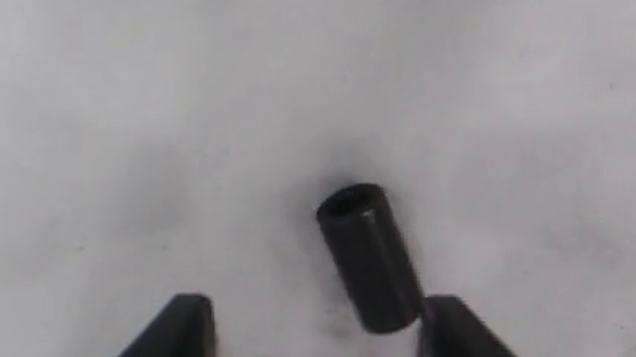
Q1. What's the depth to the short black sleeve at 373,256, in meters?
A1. 0.164 m

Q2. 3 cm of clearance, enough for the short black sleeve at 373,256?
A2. yes

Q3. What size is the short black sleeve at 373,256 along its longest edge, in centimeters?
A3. 3.6 cm

